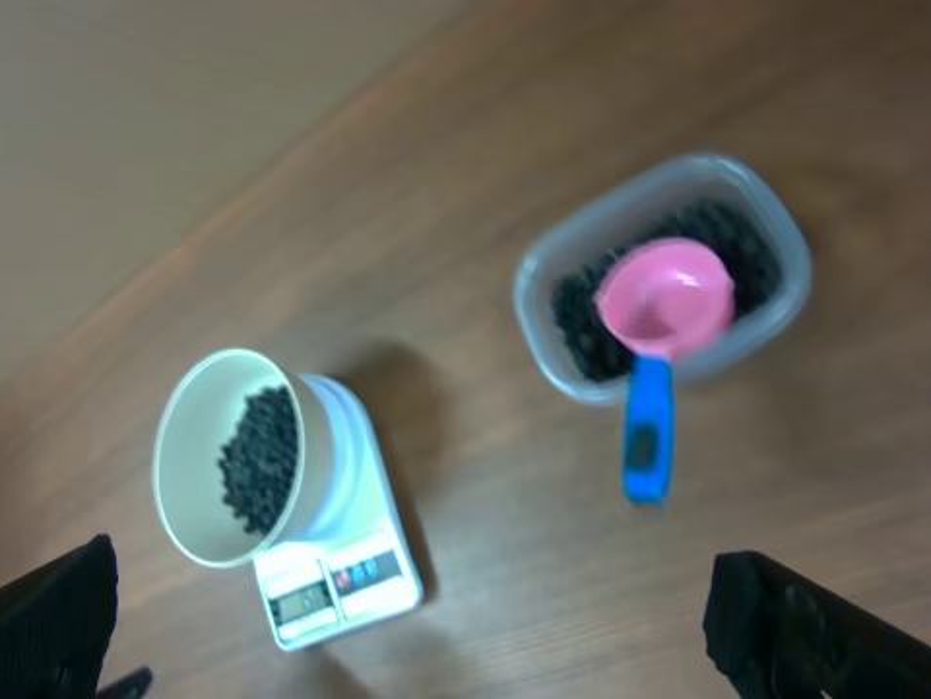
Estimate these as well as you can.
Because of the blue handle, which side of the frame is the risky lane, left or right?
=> Right.
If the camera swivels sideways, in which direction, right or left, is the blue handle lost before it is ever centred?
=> Left.
